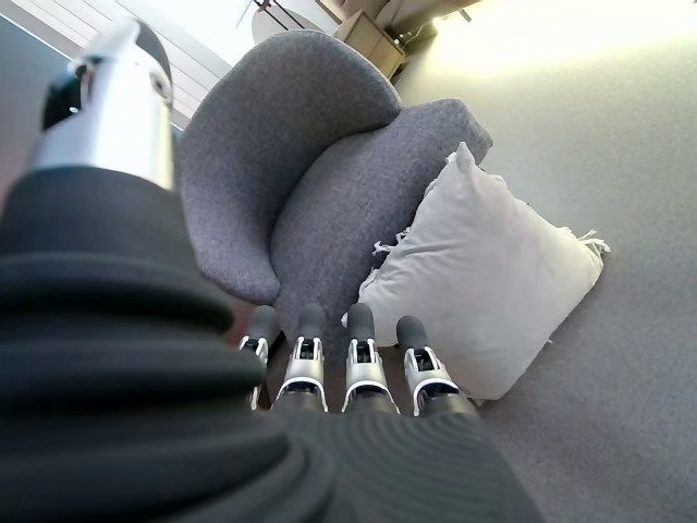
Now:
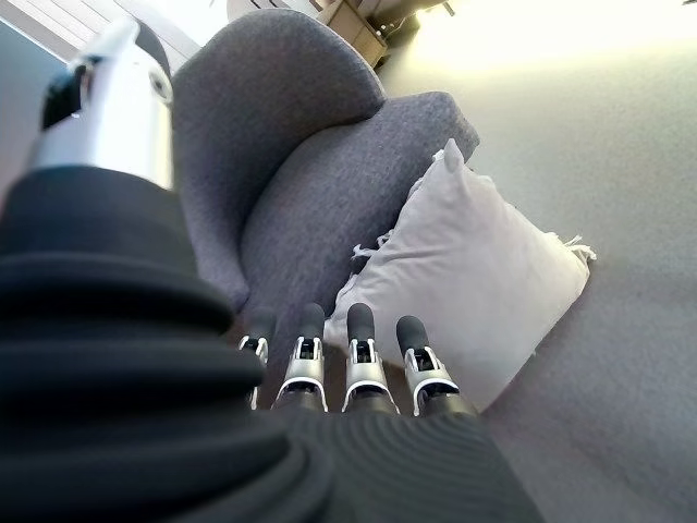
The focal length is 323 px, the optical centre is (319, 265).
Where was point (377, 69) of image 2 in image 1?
[395, 77]
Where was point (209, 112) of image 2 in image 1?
[240, 126]
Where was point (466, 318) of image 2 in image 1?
[481, 308]
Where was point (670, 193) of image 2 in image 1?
[680, 185]
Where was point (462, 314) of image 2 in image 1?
[477, 304]
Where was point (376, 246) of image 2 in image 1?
[394, 242]
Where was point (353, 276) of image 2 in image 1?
[374, 270]
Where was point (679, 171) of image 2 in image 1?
[689, 164]
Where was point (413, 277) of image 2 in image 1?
[429, 269]
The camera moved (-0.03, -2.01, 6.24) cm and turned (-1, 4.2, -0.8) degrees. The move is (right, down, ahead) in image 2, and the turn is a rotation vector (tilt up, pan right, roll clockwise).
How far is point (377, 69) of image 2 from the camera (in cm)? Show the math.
Same point in image 1: (395, 77)
Lens distortion: small
Corrected for the turn = (395, 77) rotated by (1, -4.2, 0.8) degrees = (374, 73)
Parallax in y = 73 - 69 = 4 px, too small to triangulate
Estimated depth: about 168.3 cm
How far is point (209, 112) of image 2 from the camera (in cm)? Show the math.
Same point in image 1: (240, 126)
Lens distortion: small
Corrected for the turn = (240, 126) rotated by (1, -4.2, 0.8) degrees = (216, 115)
Parallax in x = 216 - 209 = 7 px, too small to triangulate
Estimated depth: about 96.3 cm
